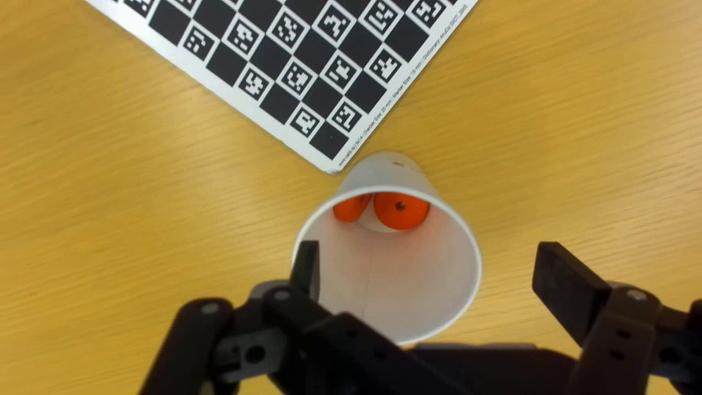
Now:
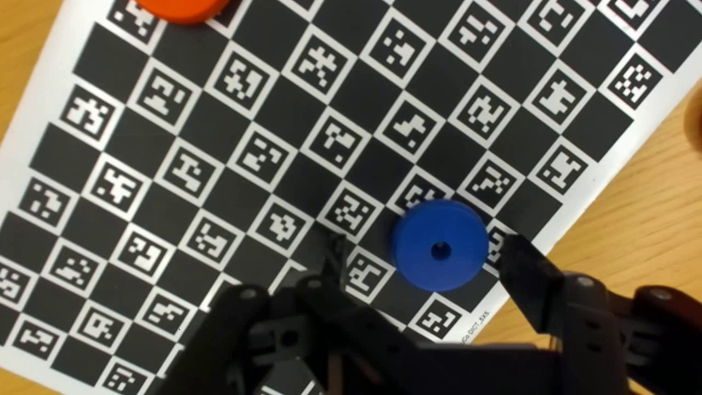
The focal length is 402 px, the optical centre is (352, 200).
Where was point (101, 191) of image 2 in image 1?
out of view
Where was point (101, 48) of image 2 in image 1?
out of view
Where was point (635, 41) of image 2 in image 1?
out of view
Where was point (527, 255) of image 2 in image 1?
on the gripper
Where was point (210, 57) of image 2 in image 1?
out of view
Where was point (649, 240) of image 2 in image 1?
out of view
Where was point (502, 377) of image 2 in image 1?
on the gripper
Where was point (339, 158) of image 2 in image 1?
out of view
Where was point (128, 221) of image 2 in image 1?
out of view
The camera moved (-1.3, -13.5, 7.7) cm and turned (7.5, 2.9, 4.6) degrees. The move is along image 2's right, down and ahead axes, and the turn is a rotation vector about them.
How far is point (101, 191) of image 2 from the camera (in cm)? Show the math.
Same point in image 1: out of view, so can't triangulate
Estimated depth ≈ 15.3 cm
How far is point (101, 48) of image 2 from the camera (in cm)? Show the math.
Same point in image 1: out of view, so can't triangulate
Estimated depth ≈ 13.9 cm
